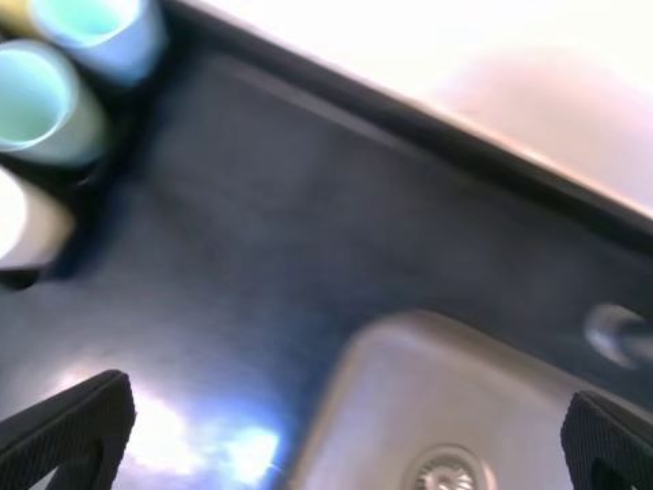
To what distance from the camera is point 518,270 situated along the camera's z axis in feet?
1.321

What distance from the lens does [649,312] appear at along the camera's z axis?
1.319 feet

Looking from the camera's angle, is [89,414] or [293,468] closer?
[89,414]

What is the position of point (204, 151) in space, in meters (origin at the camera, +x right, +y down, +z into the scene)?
(-0.108, -0.083, 0.405)

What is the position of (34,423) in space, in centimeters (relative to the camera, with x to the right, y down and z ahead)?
(-4.8, 2.9, 7.4)

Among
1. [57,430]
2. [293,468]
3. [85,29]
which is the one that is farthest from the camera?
[293,468]

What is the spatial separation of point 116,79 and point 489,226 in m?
0.345

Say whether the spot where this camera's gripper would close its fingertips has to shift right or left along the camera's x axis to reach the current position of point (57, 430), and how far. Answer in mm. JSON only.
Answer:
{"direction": "left", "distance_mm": 49}

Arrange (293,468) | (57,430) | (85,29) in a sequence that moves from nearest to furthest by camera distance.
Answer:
(57,430)
(85,29)
(293,468)

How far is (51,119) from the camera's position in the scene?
353mm

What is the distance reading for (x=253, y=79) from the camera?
0.413 metres

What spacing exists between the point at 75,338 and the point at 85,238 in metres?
0.085

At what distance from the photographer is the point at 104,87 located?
369mm

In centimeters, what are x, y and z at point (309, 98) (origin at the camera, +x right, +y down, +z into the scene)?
(-1.5, -13.4, 41.1)

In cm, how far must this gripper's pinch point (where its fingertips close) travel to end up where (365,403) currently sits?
30.6

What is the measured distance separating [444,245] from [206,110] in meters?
0.248

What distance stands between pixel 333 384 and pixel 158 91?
30.3cm

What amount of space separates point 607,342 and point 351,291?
9.59 inches

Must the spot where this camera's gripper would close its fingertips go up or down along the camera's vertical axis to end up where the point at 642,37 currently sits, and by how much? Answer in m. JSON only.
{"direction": "up", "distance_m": 0.147}

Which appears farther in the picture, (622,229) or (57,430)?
(622,229)

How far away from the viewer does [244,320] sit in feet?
1.281

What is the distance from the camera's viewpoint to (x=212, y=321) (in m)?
0.390

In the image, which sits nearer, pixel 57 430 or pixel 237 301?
pixel 57 430

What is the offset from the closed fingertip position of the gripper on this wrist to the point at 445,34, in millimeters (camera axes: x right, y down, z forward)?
(74, -175, 194)

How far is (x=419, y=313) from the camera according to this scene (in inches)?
15.57

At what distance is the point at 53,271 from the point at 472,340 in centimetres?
36.4

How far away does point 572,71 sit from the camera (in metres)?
0.271
